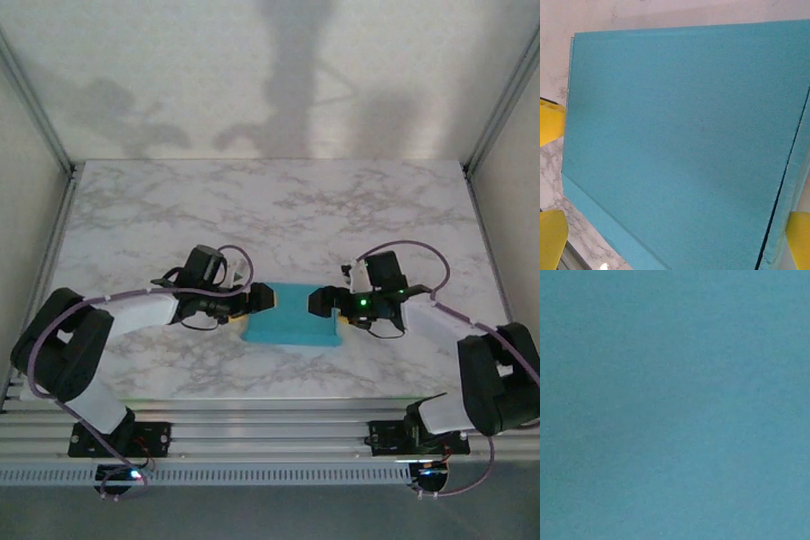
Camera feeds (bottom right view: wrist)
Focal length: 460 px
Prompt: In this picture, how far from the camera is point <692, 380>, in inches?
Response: 4.9 inches

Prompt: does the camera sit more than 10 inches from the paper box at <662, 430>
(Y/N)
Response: N

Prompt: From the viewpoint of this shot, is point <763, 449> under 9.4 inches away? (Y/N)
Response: Y

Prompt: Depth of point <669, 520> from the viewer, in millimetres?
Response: 120 millimetres

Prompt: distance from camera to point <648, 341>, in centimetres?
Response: 11.4 centimetres

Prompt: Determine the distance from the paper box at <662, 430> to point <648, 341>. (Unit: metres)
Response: 0.022 metres

